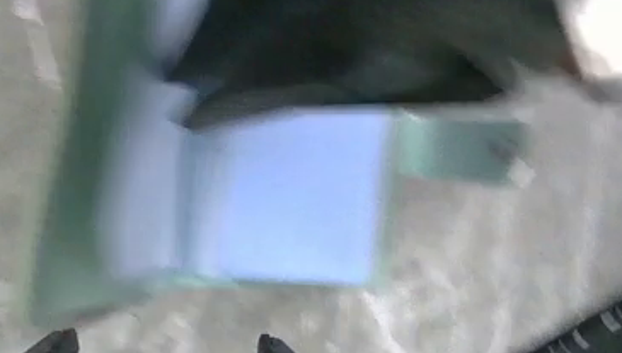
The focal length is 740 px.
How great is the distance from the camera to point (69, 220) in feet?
0.662

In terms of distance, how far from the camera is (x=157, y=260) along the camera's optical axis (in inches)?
8.54

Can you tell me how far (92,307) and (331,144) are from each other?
8.8cm

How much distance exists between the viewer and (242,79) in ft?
0.503

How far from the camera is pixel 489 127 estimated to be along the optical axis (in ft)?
0.973

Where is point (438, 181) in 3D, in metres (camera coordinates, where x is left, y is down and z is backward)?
(-0.046, 0.003, -0.283)

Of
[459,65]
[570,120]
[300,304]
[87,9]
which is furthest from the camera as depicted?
[570,120]

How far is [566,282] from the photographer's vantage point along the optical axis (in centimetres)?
32.8

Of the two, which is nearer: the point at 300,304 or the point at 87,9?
the point at 87,9

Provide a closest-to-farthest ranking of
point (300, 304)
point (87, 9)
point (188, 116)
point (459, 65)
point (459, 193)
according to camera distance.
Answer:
point (459, 65)
point (188, 116)
point (87, 9)
point (300, 304)
point (459, 193)

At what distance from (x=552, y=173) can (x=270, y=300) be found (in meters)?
0.141

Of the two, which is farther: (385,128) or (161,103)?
(385,128)

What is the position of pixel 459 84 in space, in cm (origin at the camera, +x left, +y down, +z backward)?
(-3.1, -1.9, -16.8)

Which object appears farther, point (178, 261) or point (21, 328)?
point (178, 261)

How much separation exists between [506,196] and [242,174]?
128mm

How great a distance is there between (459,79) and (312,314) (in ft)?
0.373

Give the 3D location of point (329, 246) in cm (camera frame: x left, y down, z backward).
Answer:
(-0.5, 2.2, -23.1)

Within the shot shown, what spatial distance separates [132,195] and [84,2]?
55 millimetres

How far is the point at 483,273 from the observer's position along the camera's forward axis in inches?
11.77

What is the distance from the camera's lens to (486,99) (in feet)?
0.571

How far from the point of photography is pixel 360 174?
0.237 metres

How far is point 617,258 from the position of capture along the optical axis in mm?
347

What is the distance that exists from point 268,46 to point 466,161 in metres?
0.164
